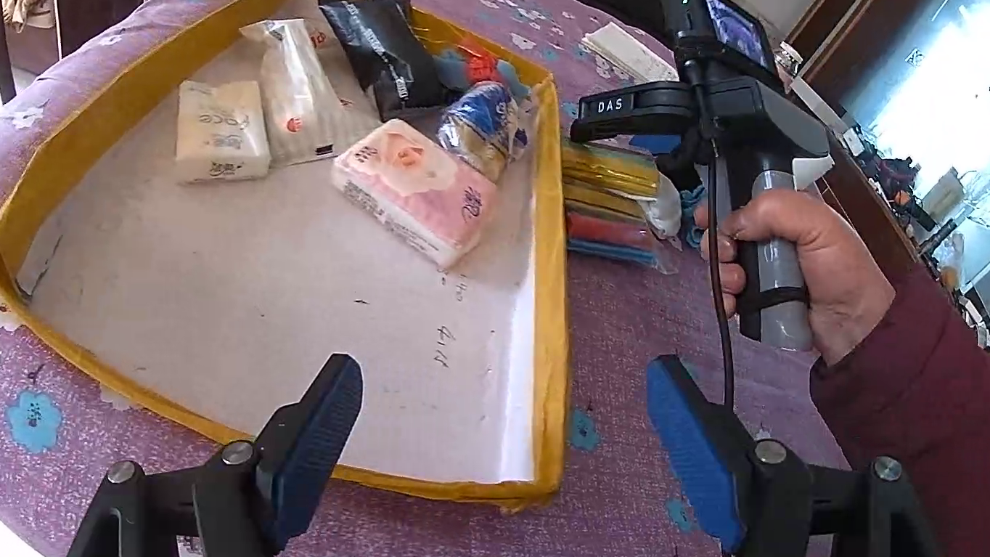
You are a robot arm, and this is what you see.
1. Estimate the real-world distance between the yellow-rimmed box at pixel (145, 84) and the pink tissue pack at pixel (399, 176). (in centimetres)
Best guess: 14.8 centimetres.
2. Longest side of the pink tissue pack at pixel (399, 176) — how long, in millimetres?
I make the pink tissue pack at pixel (399, 176) about 77 millimetres.
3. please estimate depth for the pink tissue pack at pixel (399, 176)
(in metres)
Roughly 0.209 metres.
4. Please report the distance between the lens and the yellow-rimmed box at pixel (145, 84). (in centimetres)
I'd say 16.2 centimetres.
